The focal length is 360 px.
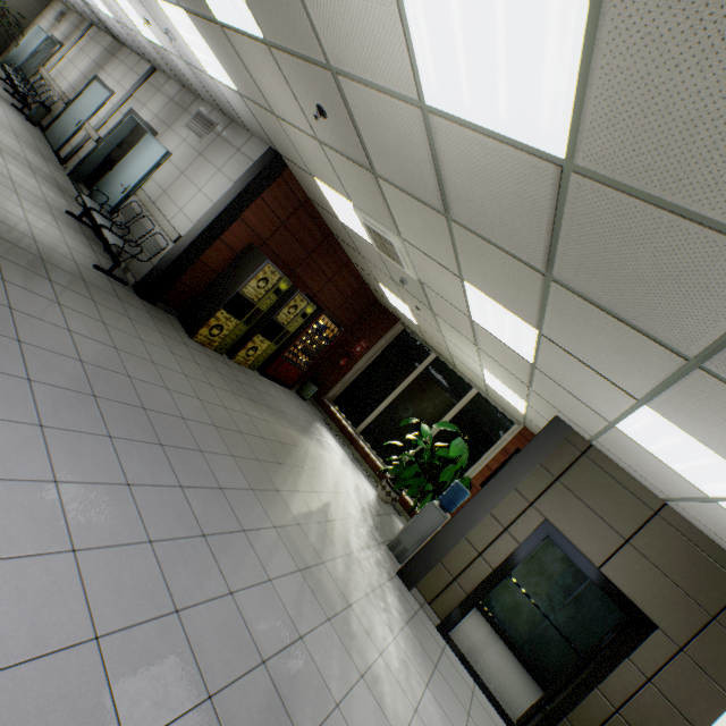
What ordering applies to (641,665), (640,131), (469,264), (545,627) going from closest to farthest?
1. (640,131)
2. (469,264)
3. (641,665)
4. (545,627)

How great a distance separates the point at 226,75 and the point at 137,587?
19.2ft

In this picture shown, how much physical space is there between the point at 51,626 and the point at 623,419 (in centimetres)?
451

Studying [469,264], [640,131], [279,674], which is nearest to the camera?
[640,131]

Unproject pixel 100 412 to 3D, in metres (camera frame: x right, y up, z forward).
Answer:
(-2.26, -0.42, 3.12)

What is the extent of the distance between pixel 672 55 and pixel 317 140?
371cm

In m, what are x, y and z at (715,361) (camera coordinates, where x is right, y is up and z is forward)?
(1.94, 0.01, 2.00)

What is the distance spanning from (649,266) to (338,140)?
119 inches

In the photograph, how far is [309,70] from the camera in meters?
3.00

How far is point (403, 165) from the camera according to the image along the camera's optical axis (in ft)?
9.87

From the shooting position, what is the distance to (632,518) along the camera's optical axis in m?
4.59

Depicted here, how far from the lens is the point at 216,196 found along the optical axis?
6.15 meters

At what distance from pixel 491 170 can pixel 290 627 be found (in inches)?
142

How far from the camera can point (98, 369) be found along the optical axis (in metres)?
3.57

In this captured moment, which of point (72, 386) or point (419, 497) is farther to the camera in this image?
point (419, 497)

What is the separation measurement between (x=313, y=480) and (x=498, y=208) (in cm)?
462

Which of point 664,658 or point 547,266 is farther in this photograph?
point 664,658

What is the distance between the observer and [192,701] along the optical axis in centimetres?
193

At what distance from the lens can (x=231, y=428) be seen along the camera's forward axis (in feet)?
15.9

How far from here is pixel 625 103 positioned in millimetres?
1341

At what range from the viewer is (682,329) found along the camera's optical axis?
2006 millimetres

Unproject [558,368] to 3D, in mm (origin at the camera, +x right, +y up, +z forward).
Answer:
(2059, -54, 3820)

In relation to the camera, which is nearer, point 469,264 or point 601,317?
point 601,317
